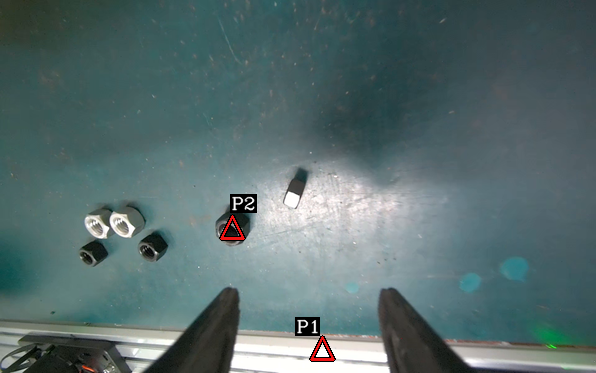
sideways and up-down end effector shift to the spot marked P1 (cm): right: 1.8; down: 13.9
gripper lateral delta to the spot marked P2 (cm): left: 6.0
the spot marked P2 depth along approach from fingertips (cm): 7.6
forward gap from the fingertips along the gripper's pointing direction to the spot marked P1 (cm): 5.3
